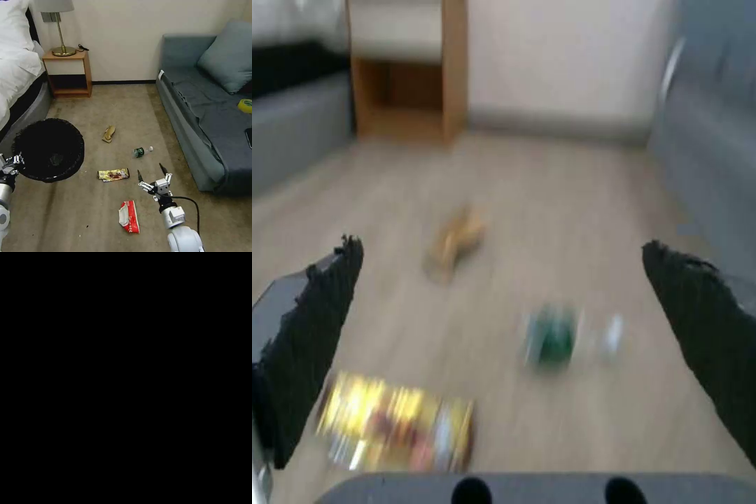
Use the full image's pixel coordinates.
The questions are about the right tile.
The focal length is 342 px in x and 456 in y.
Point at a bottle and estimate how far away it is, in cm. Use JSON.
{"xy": [554, 336], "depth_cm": 51.2}
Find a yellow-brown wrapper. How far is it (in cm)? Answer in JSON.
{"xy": [395, 428], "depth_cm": 45.1}
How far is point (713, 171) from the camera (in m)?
0.740
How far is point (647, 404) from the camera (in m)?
0.499
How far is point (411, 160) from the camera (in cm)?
129.1
